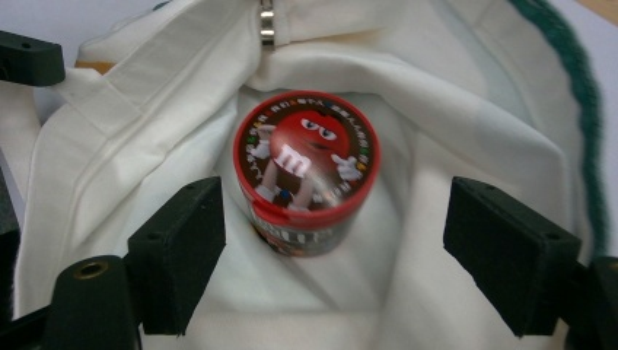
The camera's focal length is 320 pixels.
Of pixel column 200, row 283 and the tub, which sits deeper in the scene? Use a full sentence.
Of pixel column 200, row 283 and the tub, the one farther from the camera is the tub.
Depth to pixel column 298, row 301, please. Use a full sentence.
Measured from the camera, pixel column 298, row 301 is 16.6 centimeters away.
